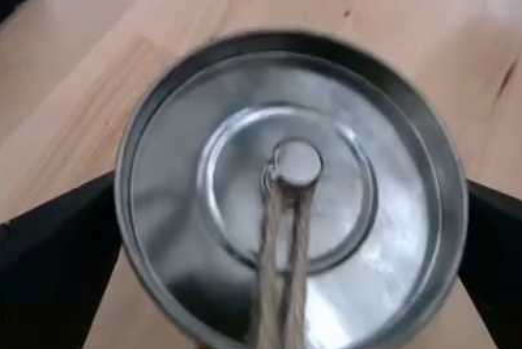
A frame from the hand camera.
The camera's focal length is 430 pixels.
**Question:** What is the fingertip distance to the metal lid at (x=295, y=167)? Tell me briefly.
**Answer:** The fingertips are 2.6 cm from the metal lid at (x=295, y=167).

